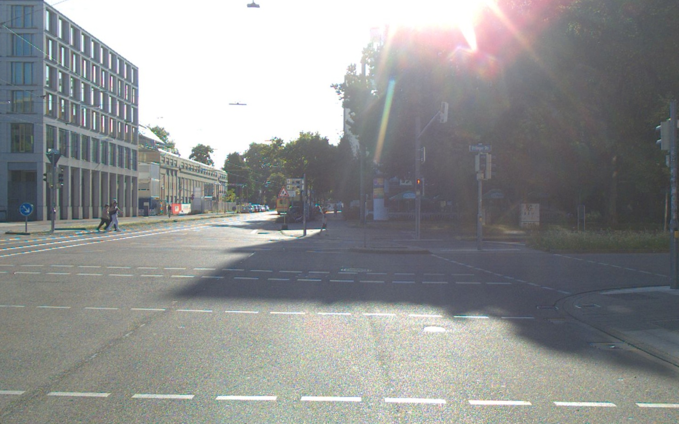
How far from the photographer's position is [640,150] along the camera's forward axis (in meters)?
42.4

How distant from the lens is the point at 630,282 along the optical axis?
16320 millimetres

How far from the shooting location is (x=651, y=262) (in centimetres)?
2070

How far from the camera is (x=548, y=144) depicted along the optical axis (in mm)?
42064

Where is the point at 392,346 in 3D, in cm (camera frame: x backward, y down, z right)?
(-871, 149, 61)

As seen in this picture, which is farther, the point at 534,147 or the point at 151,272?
the point at 534,147

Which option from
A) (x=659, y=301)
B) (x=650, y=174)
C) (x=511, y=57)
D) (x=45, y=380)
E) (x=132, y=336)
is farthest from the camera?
(x=511, y=57)

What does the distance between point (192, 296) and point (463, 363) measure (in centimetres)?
659

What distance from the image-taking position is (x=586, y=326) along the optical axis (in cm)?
1036

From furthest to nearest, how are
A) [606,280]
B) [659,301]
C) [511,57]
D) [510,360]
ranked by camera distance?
[511,57], [606,280], [659,301], [510,360]

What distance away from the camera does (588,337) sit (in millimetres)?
9488

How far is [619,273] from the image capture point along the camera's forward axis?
18.1 m

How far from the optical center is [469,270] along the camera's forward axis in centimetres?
1885

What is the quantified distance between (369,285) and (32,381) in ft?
30.8

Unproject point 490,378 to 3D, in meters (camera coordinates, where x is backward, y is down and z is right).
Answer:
(-7.16, 1.53, 1.45)

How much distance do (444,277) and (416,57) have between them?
30.9 m

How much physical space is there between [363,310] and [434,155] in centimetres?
3599

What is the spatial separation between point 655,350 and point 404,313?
12.7 feet

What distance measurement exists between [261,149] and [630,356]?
236ft

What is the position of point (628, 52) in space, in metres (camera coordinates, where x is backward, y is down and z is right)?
(-41.08, -8.47, 16.05)

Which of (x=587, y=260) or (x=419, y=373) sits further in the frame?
(x=587, y=260)

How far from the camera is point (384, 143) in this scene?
50.3m

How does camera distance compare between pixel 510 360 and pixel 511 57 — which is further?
pixel 511 57
